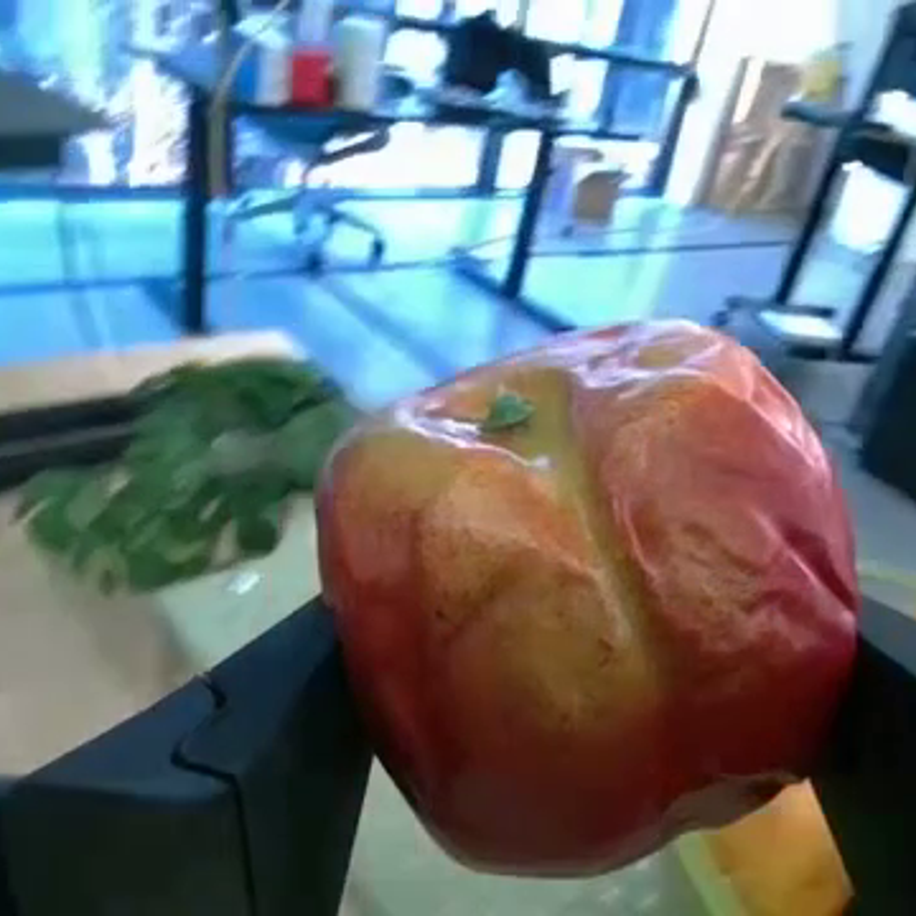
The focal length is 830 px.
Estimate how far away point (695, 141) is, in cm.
502.1
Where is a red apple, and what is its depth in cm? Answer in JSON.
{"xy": [589, 599], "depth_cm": 7.5}
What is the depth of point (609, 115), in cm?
474.0
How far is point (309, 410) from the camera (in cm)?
49.9
